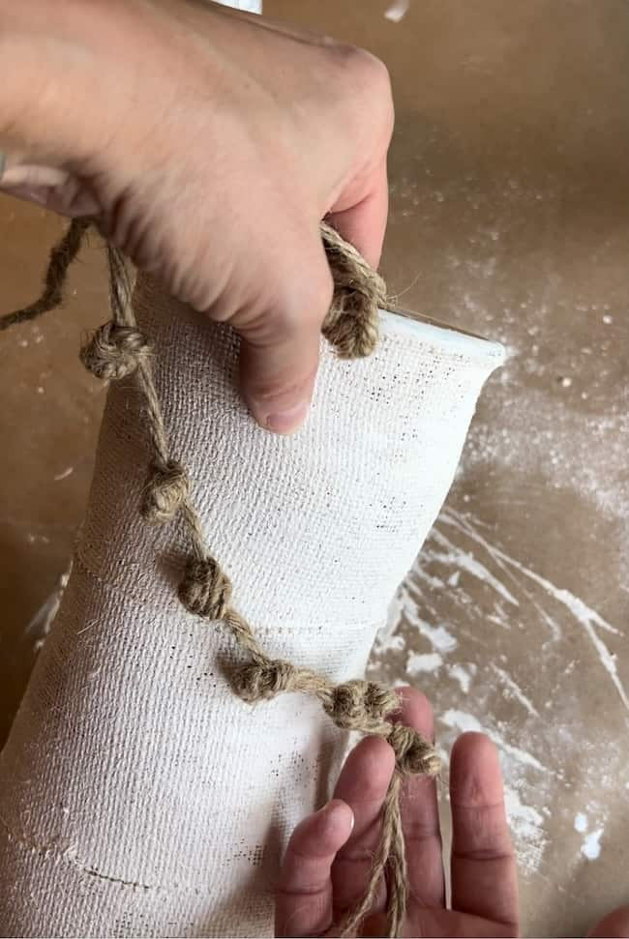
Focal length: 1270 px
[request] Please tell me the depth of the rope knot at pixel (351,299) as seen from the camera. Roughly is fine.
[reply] ~36 centimetres
